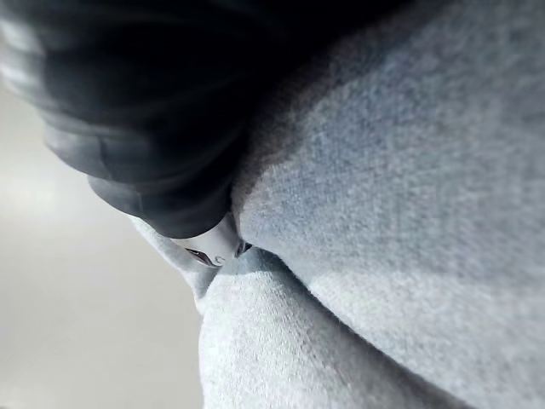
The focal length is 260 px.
From the camera, the surface at <255, 324> is more distant than the surface at <513, 348> by 3.9cm.
Ranking the surface at <336, 267> and the surface at <517, 102> by depth, the farther comes out as the surface at <336, 267>.
The z-distance from the camera to the surface at <479, 299> is 3.9cm.
